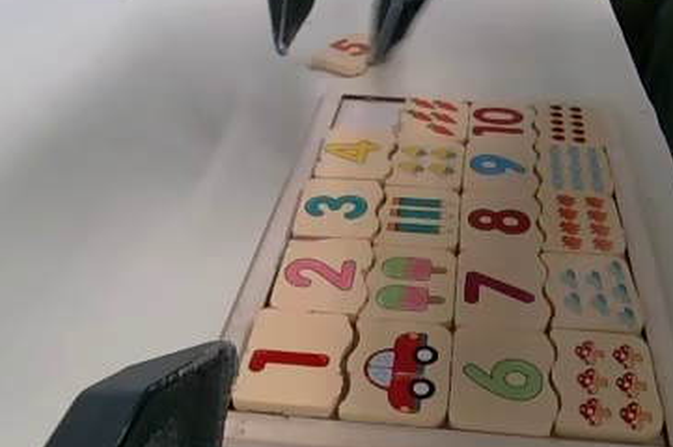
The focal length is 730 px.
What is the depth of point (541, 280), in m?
0.23
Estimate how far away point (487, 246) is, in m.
0.24
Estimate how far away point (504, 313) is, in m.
0.22
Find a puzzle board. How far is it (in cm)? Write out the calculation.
Location: (450, 306)
Edge pixels: (251, 265), (662, 296)
Apparent size = √((662 - 251)² + (296 - 265)²) = 412 px
True size ≈ 13.1 cm
Distance = focal length · true size / apparent size = 730 · 13.1 / 412 = 23.2 cm
